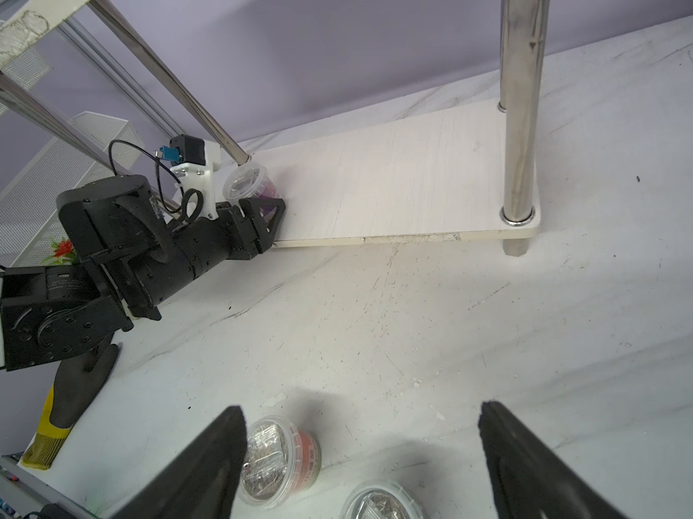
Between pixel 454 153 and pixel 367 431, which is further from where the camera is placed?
pixel 454 153

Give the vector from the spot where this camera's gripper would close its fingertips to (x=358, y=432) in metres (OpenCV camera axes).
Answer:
(0.009, 0.124, 0.219)

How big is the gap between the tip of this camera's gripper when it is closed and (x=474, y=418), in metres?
0.234

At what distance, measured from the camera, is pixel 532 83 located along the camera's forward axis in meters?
0.171

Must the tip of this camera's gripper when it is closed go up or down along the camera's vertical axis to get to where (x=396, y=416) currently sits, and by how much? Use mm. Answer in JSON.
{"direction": "down", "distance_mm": 104}

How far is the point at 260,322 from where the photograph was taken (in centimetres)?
44.8

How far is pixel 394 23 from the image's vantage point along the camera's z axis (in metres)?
0.500

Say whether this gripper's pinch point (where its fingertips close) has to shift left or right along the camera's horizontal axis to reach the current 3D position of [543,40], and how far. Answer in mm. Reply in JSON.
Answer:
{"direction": "right", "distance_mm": 105}

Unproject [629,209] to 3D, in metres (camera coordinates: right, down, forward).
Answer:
(0.306, -0.050, 0.299)

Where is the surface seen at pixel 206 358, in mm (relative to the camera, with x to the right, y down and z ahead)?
(-213, 141, 459)

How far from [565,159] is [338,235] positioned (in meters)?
0.304

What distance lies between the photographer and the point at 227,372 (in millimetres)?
431

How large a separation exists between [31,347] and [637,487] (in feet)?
1.601

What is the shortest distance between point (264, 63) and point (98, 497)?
0.739 m

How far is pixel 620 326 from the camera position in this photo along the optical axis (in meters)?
0.258

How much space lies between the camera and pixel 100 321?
27.6 cm

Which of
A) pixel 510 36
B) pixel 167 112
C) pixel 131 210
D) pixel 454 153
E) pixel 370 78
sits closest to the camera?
pixel 510 36

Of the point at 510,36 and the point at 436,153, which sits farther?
the point at 436,153

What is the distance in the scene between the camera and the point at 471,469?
0.259 m

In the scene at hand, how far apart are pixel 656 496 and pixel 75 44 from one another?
3.622 feet

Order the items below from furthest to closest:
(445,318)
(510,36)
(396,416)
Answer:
(445,318)
(396,416)
(510,36)

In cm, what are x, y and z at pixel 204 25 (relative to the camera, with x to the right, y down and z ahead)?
(-28.0, -43.3, 58.1)

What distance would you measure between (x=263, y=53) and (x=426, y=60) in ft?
1.088

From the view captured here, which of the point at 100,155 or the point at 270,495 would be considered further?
the point at 100,155

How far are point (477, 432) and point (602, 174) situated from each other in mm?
308

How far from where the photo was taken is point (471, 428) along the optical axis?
273 mm

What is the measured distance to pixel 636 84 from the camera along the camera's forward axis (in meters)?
0.363
